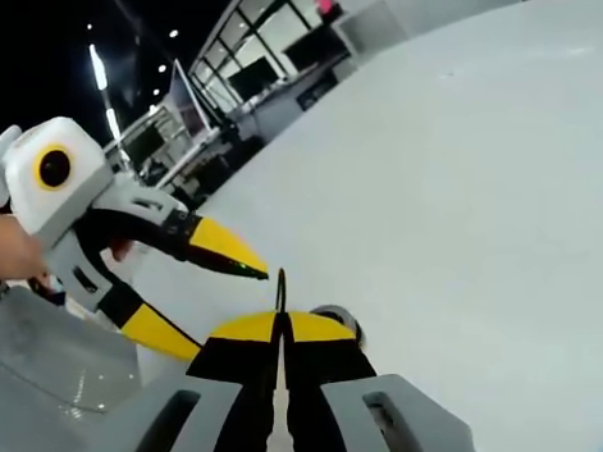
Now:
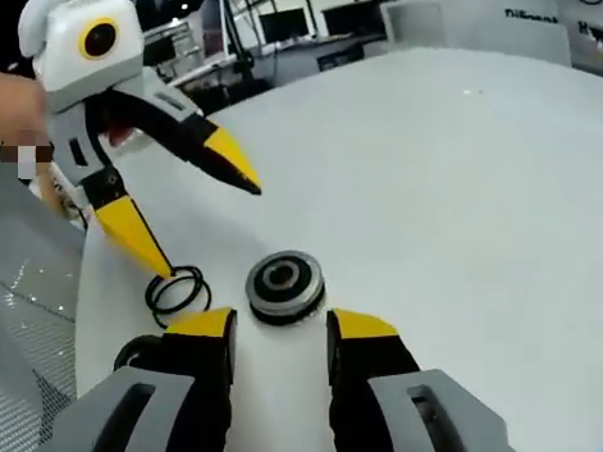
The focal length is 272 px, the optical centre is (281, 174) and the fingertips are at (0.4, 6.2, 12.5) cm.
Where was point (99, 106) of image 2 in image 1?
[88, 227]
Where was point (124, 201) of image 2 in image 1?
[144, 310]
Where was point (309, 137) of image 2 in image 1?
[307, 187]
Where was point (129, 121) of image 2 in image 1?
[122, 233]
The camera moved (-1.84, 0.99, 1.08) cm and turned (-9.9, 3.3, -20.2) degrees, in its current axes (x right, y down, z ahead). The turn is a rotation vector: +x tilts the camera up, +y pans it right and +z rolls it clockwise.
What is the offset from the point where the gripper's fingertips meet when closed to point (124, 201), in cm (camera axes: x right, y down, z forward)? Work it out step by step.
Same point in image 1: (144, 310)
Lens distortion: too large to triangulate
Estimated depth ≈ 13.2 cm
Right of the camera ≈ -8.7 cm
Down from the camera ≈ 1.5 cm
From the fingertips = (right, down, depth) − fingertips = (-8.7, 1.5, 13.2) − (0.4, 6.2, 12.5) = (-9.1, -4.7, 0.7) cm
Between the fingers? no
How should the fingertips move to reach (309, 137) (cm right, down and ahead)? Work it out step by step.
Same point in image 1: (307, 187)
Lens distortion: small
Corrected for the turn = (307, 187) rotated by (9.9, -3.3, 20.2) degrees = (294, 146)
Parallax in x = 294 − 309 = -15 px
Pixels from centre = 294 − 281 = 13 px
Depth = (focal length × move right − pixels from centre × move ahead) / parallax = (272 × (-1.84) − 13 × 1.08) / (-15) = (-500.48 − 14.04) / (-15) = -514.52 / (-15) = 34.3 cm
Right of the camera ≈ 3.6 cm
Down from the camera ≈ -4.8 cm
From the fingertips = (right, down, depth) − fingertips = (3.6, -4.8, 34.3) − (0.4, 6.2, 12.5) = (3.2, -11.0, 21.8) cm
Between the fingers? no
